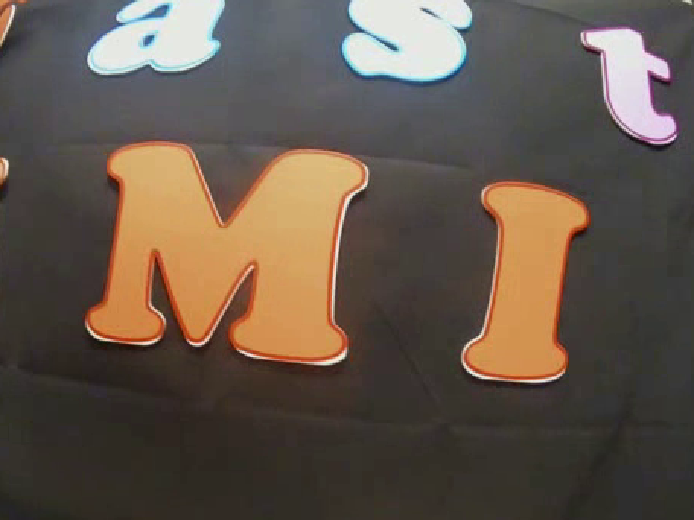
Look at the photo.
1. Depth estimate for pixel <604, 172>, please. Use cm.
62.5 centimetres or so.
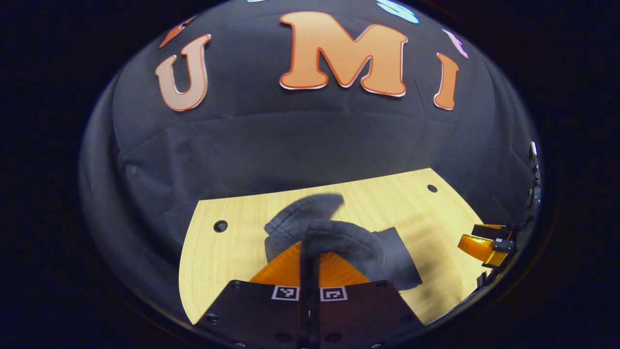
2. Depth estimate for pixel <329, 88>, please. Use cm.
35.5 centimetres or so.
